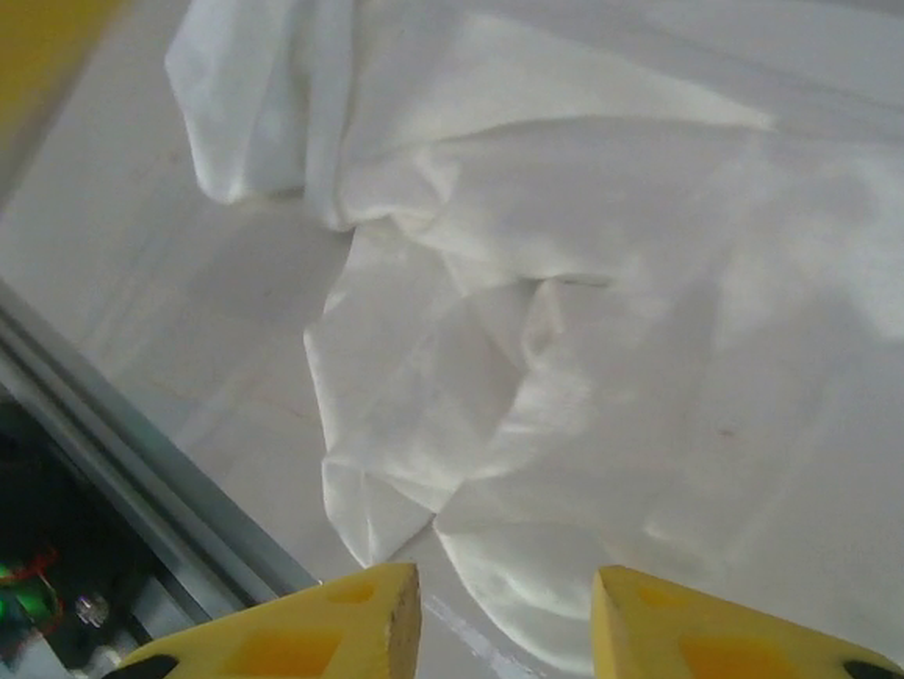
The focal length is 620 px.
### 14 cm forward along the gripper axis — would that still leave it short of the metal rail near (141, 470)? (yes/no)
Yes

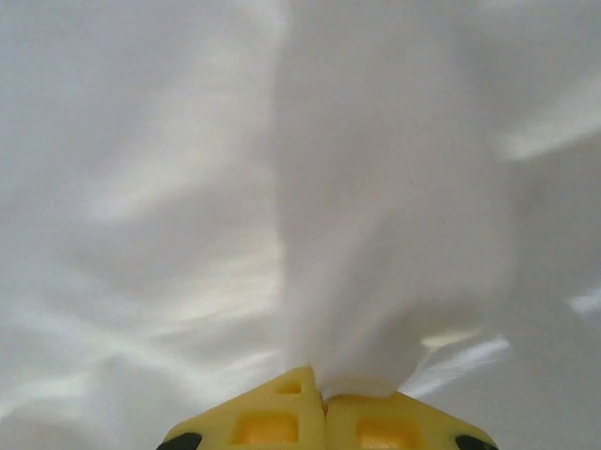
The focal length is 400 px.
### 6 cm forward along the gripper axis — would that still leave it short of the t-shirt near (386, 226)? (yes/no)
No

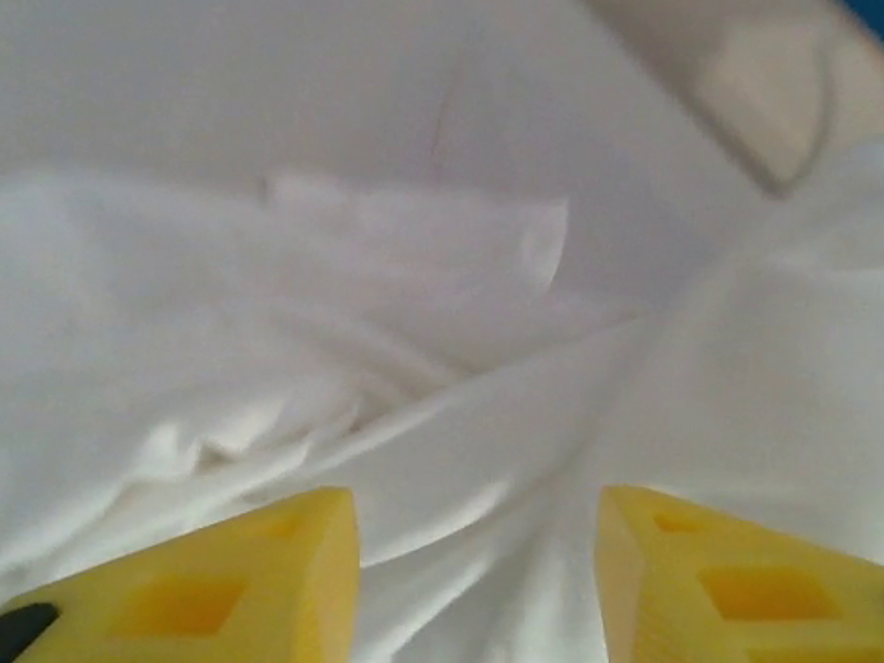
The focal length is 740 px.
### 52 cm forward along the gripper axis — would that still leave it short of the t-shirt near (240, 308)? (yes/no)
No

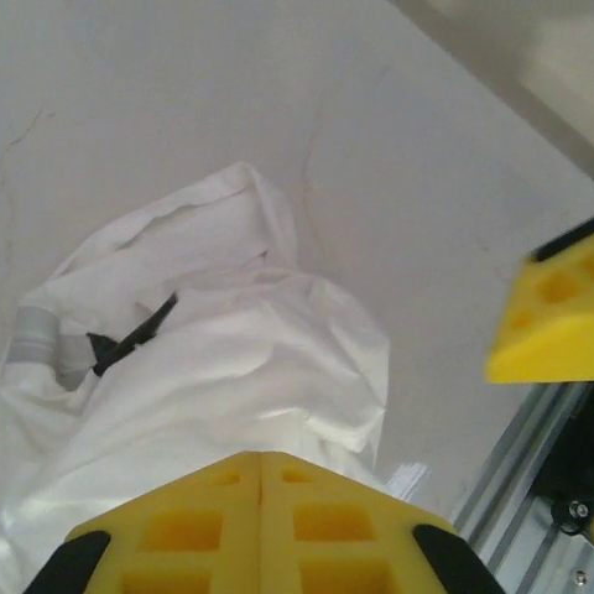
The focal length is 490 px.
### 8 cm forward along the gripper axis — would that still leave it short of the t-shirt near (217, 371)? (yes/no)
Yes

